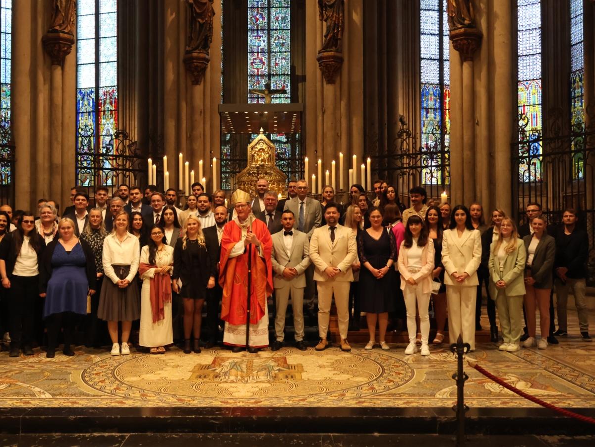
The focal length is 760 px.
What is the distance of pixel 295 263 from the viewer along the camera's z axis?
9.17 m

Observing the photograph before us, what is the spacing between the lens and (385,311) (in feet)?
29.4

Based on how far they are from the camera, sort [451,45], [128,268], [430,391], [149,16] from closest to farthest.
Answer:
[430,391] < [128,268] < [451,45] < [149,16]

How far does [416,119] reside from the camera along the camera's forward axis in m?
22.3

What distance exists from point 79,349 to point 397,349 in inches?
149

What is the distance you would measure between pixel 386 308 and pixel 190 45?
929 centimetres

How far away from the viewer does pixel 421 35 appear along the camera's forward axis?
23570mm

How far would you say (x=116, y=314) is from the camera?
28.1ft

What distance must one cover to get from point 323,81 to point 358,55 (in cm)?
91

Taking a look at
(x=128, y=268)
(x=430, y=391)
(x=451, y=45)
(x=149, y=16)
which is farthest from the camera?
(x=149, y=16)

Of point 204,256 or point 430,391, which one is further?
point 204,256

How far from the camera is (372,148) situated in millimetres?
16110

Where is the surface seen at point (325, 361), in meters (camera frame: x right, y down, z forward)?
(0.30, 1.48, 8.18)

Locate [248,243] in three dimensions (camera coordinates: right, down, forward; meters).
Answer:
(-0.58, 0.23, 8.84)

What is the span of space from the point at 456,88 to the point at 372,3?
7008 mm

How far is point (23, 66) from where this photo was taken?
13.6 meters

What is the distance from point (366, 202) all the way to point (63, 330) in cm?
414

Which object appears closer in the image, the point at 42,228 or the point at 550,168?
the point at 42,228

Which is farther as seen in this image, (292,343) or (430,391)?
(292,343)

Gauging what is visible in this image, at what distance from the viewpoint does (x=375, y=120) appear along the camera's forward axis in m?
20.8

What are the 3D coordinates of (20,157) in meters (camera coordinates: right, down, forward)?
(-5.02, -1.19, 13.46)

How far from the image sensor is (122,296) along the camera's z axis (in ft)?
28.3

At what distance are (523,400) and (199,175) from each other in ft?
31.2
